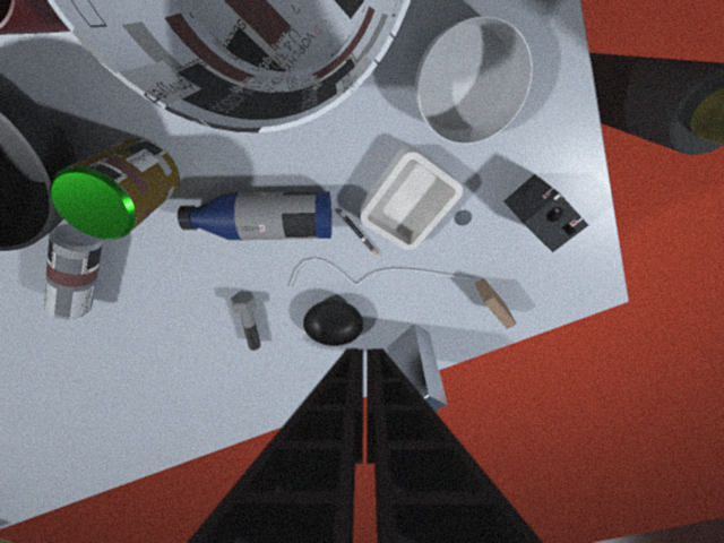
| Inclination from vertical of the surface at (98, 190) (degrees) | 90 |
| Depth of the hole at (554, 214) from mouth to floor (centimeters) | 2.0 |
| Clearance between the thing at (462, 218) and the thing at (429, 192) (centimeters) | 2.6 |
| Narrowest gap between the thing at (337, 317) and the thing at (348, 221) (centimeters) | 8.4 |
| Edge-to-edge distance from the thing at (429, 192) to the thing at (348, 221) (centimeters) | 1.7 |
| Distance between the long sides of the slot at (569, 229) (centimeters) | 0.9 |
